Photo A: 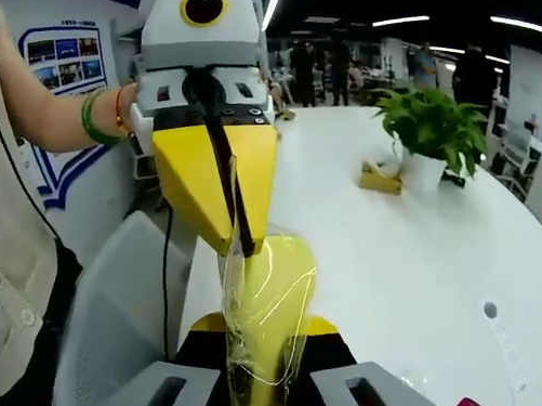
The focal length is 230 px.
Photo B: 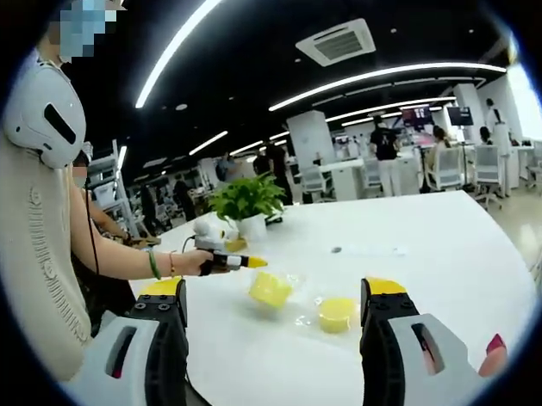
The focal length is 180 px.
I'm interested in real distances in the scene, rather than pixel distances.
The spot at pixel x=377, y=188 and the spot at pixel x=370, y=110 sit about 4.005 m from each other.
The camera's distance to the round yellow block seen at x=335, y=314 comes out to 0.295 m.
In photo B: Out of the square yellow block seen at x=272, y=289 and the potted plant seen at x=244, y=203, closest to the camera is the square yellow block.
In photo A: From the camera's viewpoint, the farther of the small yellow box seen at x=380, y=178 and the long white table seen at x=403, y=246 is the small yellow box.
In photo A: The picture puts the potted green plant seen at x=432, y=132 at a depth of 0.438 m.
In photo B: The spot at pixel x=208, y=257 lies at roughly 0.405 m from the camera.
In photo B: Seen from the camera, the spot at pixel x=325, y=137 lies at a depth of 5.543 m.
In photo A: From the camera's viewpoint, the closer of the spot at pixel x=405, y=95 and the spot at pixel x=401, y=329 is the spot at pixel x=401, y=329.
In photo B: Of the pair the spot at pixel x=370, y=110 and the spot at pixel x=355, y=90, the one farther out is the spot at pixel x=370, y=110.
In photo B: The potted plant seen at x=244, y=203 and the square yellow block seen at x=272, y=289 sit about 0.439 m from each other.
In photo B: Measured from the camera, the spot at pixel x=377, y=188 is 2.915 m away.
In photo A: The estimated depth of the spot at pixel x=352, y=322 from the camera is 0.322 m.
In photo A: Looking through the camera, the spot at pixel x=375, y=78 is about 4.279 m away.
